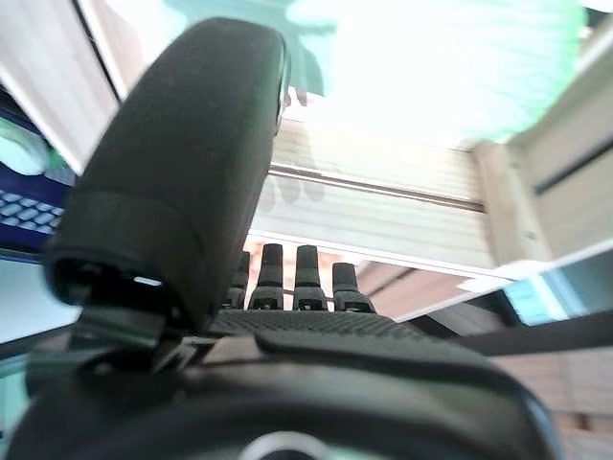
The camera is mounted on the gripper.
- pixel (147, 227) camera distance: 2.0 inches
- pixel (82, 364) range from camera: 2.0 inches
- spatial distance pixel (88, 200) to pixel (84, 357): 1.1 inches
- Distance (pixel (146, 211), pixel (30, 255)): 25.7 inches
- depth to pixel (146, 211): 2.0 inches
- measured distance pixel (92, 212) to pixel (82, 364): 1.1 inches
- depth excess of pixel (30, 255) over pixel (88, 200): 18.9 inches
